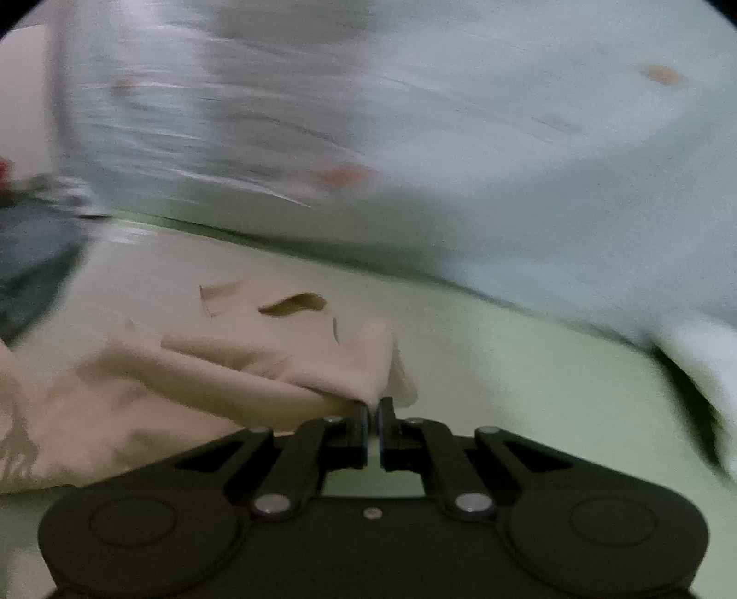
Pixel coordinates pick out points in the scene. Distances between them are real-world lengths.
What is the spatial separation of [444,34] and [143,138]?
0.53 meters

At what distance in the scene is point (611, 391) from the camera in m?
0.39

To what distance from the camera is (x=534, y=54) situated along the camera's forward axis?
294 millimetres

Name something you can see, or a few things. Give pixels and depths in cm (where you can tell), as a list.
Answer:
- pale green sheet (507, 369): 39.8 cm
- beige garment (277, 369)

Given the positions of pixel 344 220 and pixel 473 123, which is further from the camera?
pixel 344 220

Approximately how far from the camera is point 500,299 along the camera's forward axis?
0.52 metres

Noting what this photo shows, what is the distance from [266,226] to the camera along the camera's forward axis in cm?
51.2

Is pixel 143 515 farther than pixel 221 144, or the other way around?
pixel 221 144

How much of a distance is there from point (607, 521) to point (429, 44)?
48.5cm

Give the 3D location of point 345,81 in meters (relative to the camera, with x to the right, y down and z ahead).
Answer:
(-0.041, -0.320, 0.377)

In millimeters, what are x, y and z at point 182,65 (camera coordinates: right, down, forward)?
(-317, -419, 377)

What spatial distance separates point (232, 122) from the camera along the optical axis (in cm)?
42.4

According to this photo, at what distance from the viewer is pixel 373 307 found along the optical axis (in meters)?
0.46

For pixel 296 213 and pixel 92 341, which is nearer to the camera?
pixel 92 341

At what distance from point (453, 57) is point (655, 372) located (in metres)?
0.58

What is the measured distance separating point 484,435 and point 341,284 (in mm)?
422

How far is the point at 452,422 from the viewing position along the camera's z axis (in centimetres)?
31.9

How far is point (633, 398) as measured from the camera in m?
0.39
